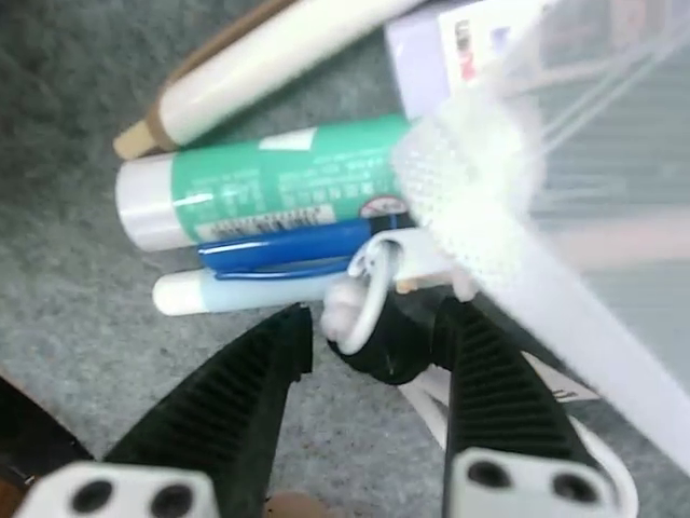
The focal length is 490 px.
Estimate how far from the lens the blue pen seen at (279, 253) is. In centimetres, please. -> approx. 10.6 centimetres
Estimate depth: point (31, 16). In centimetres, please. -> approx. 9.3 centimetres
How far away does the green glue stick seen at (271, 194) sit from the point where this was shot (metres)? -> approx. 0.092 metres
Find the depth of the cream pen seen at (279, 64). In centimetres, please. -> approx. 8.8 centimetres
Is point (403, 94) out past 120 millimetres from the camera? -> no
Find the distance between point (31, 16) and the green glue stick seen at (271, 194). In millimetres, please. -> approx. 57 millimetres
